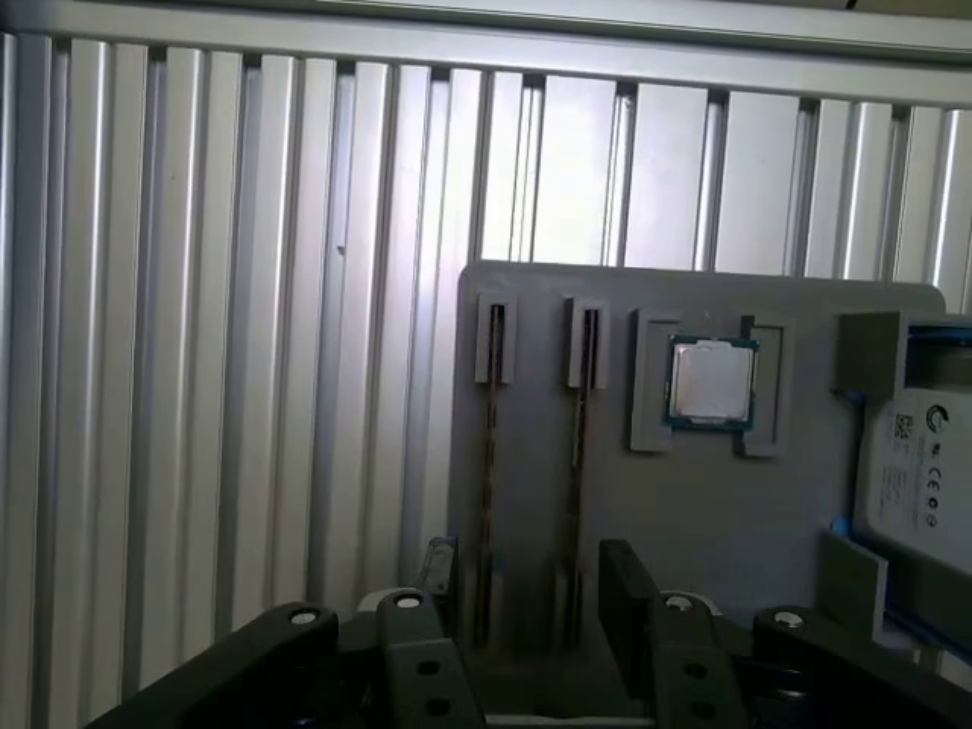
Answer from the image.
the processor chip real width = 3.4 cm
distance camera to the grey parts tray = 25.5 cm
